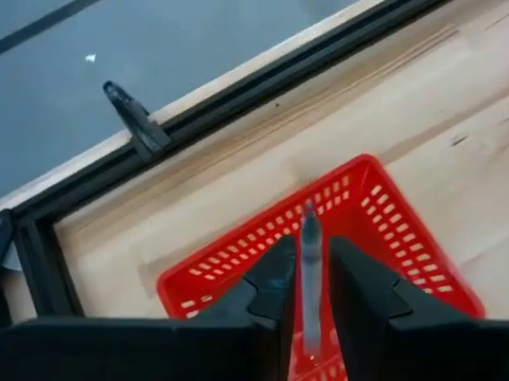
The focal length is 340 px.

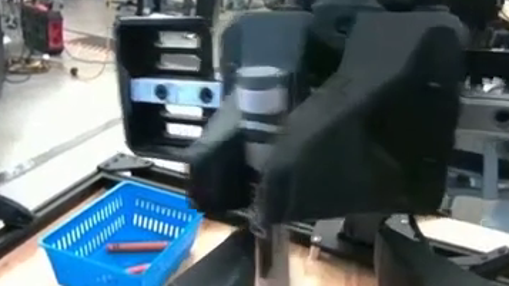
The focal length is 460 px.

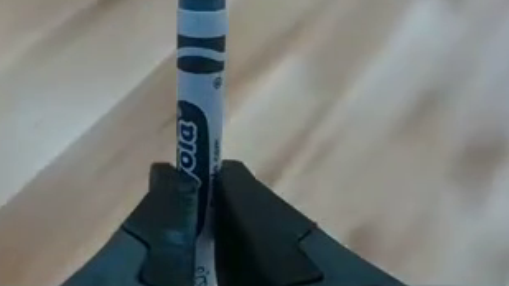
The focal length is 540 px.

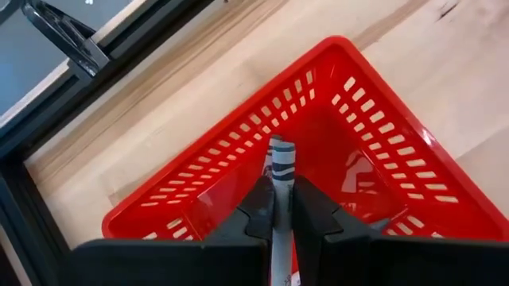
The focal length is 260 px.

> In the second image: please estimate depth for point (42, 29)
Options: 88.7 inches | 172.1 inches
172.1 inches
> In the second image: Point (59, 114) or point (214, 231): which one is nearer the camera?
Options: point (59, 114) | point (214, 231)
point (214, 231)
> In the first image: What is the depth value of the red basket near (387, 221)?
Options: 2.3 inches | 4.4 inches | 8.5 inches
8.5 inches
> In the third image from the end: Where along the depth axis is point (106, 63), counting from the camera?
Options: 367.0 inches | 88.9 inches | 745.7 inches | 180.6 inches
180.6 inches
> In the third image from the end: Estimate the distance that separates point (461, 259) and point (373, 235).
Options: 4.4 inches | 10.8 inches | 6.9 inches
4.4 inches
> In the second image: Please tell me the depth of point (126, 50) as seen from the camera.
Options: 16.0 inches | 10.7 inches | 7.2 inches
7.2 inches
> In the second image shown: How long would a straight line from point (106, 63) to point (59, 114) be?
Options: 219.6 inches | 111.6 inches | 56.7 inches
56.7 inches
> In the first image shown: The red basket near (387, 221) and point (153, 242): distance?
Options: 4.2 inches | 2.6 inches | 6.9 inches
6.9 inches
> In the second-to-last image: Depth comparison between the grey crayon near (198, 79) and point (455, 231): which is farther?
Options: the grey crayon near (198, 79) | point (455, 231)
point (455, 231)
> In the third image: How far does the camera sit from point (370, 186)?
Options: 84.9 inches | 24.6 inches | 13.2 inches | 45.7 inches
13.2 inches
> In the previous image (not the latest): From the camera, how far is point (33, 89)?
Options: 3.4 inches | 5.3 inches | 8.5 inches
8.5 inches
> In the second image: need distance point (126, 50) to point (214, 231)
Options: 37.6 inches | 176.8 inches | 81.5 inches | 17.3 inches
17.3 inches
